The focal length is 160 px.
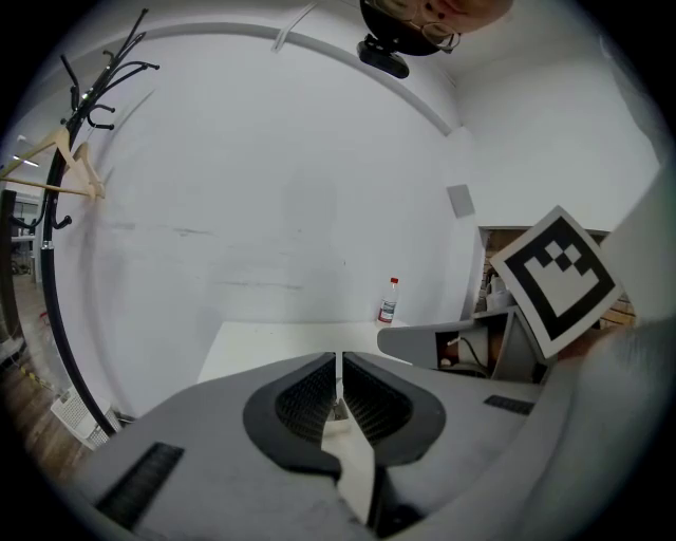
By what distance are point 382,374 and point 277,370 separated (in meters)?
0.057

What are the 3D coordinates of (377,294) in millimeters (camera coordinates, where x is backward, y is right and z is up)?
(-738, 186, -125)

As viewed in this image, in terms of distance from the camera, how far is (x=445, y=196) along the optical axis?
910 millimetres

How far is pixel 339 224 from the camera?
61.9 centimetres

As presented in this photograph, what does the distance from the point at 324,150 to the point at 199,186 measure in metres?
0.480

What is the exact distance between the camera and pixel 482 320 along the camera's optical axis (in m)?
0.078

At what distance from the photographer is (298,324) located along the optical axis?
57.7 cm

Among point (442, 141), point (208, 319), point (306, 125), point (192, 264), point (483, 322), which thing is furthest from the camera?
point (442, 141)

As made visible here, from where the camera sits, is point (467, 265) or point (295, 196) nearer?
point (295, 196)

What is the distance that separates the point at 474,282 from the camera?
91.3 centimetres

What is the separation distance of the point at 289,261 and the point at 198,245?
320 mm

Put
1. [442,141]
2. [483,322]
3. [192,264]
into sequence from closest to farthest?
[483,322] < [192,264] < [442,141]

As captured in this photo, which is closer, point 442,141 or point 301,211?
point 301,211

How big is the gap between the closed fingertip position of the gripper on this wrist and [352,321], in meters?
0.618

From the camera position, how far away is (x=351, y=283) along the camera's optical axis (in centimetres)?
67.2

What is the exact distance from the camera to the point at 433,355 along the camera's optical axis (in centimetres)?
10.3

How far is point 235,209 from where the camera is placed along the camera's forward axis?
1.500 feet

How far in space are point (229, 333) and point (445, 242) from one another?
123.0 cm

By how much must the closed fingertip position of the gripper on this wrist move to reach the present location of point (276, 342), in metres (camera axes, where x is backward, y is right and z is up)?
(-0.326, -0.195, -0.172)

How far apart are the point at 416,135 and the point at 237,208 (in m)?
1.075

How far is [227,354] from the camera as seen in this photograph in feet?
1.071

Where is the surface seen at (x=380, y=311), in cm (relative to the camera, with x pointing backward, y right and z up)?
(-66.3, 18.3, -18.7)

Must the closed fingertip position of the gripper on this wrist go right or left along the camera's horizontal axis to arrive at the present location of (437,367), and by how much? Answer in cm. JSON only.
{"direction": "right", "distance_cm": 6.8}

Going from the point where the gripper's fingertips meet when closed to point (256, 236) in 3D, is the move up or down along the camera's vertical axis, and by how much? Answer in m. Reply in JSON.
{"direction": "up", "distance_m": 0.161}

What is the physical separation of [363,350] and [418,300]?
56.2 cm

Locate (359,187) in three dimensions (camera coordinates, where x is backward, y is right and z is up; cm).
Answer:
(-63.6, 9.1, 34.5)
